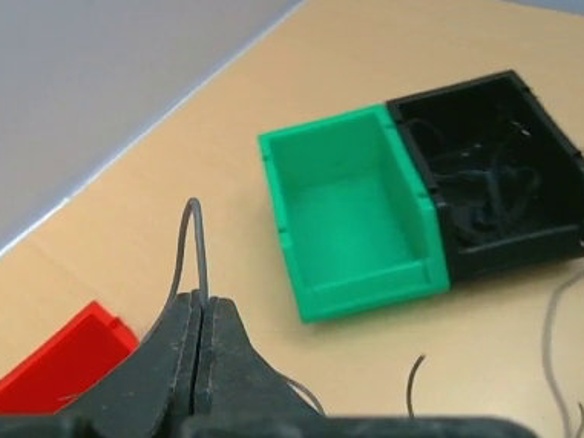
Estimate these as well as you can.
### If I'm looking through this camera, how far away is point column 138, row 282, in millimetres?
571 millimetres

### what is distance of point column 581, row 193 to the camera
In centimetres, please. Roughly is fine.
48 centimetres

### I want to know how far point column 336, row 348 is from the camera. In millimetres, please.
494 millimetres

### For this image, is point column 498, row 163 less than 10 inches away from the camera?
No

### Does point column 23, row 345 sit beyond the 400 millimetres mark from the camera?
Yes

